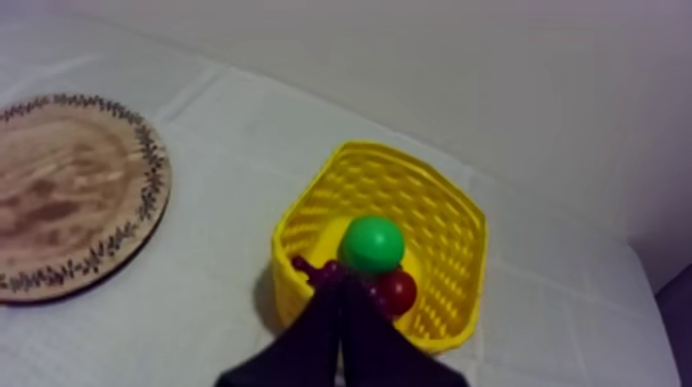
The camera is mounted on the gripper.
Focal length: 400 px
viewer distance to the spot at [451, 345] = 0.285 m
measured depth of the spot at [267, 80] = 0.628 m
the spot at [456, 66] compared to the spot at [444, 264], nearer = the spot at [444, 264]
